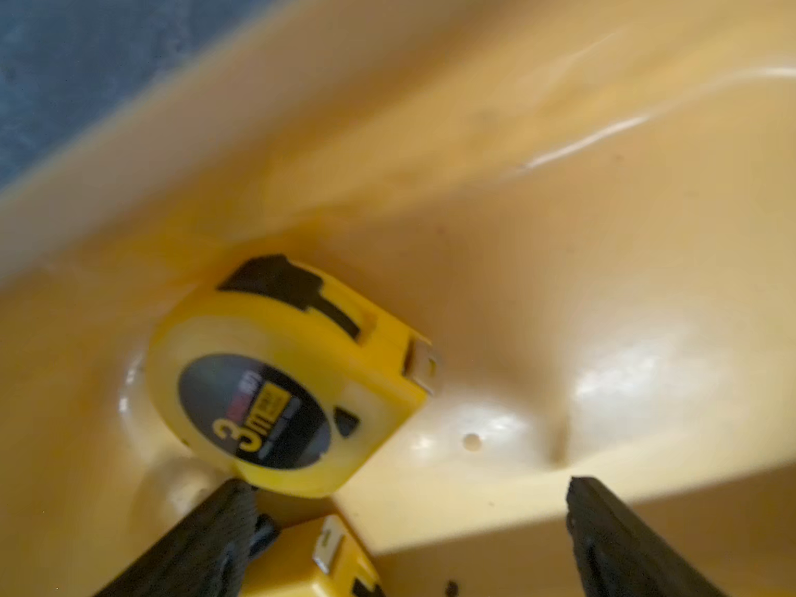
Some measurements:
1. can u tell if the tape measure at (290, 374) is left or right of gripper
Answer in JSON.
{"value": "left"}
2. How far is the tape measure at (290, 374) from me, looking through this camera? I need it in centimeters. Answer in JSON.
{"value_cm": 7.5}
